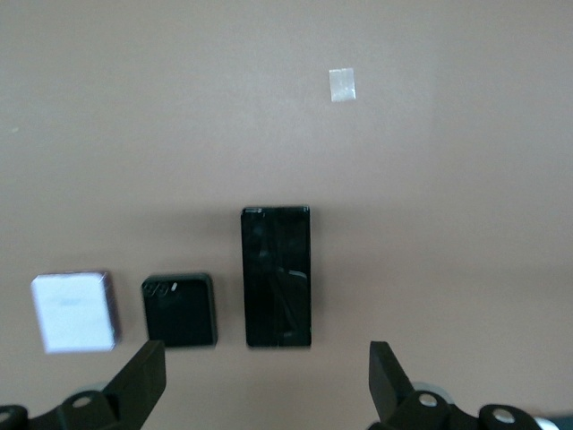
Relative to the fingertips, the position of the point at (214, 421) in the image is lower.
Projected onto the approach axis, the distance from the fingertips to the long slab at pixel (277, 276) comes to 8 inches.
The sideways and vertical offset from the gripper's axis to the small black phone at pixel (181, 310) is 4 inches to the left and 2 inches down.
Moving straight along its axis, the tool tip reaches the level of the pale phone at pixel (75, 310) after 8 inches.
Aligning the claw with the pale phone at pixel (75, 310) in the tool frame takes 9 inches to the left and 2 inches down.
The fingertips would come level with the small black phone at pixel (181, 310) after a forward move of 8 inches.
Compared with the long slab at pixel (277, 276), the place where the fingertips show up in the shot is lower.
